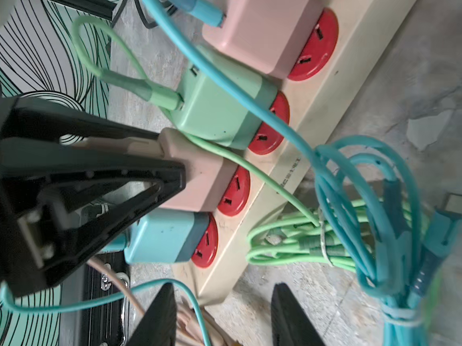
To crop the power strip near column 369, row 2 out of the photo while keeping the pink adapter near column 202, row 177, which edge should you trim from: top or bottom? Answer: top
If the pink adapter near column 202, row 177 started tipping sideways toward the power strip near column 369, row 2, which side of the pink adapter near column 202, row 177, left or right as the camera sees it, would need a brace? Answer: right
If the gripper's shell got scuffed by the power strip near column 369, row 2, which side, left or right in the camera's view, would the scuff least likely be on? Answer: left
